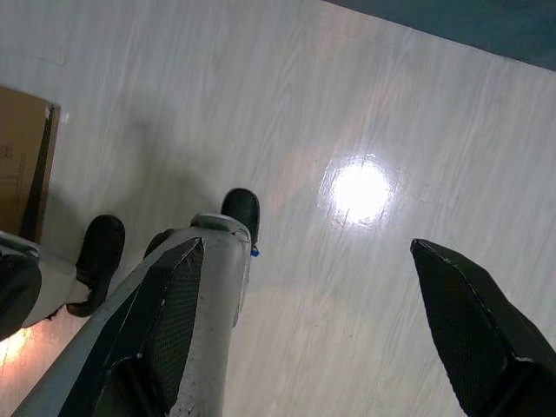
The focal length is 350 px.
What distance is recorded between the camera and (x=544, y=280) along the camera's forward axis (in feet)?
2.042

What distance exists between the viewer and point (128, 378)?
67mm

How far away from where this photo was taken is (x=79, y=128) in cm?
59.2

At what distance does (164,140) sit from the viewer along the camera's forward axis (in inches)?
23.42

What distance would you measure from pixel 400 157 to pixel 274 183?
222mm

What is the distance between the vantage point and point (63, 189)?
59.8 centimetres

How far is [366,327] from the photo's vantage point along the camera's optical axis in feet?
2.109

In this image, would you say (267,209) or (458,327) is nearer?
(458,327)

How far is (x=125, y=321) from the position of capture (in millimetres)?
74

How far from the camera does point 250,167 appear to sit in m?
0.601

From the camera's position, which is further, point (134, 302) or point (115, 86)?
point (115, 86)

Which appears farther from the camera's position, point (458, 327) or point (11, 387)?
point (11, 387)

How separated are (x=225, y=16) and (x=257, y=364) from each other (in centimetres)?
60.8

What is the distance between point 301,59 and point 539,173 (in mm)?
458

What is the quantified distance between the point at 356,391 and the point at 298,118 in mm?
507

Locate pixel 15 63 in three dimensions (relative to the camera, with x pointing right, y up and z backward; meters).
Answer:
(-0.440, 0.233, -0.583)

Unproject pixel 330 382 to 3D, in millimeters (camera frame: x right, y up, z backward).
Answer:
(94, -331, -648)

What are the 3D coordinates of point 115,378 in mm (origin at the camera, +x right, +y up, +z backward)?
(-30, -32, -64)

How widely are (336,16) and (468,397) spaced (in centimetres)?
62.0

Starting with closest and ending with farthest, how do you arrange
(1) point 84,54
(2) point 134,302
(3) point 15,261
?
1. (2) point 134,302
2. (3) point 15,261
3. (1) point 84,54

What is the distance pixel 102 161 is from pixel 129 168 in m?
0.047

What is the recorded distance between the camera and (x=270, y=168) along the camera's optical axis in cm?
60.2

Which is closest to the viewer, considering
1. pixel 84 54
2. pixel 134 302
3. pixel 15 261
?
pixel 134 302
